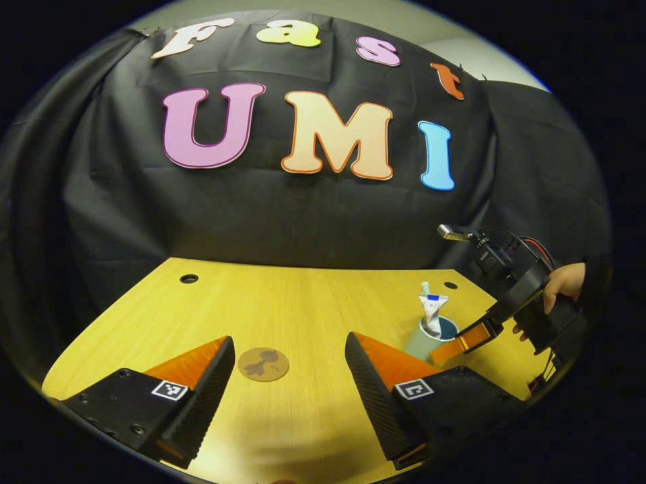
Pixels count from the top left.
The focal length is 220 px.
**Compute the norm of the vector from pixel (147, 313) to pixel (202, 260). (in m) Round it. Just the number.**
0.33

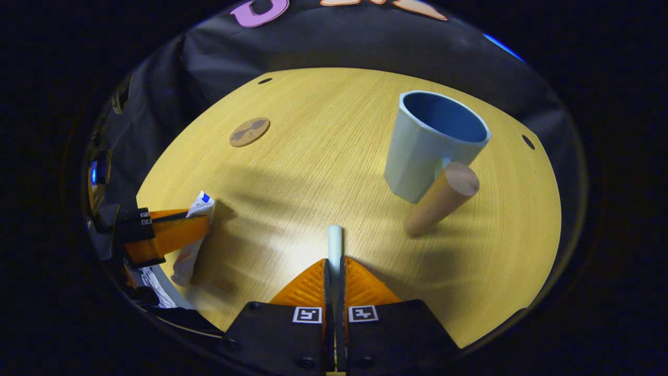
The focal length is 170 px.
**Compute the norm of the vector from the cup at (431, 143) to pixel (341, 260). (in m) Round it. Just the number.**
0.12

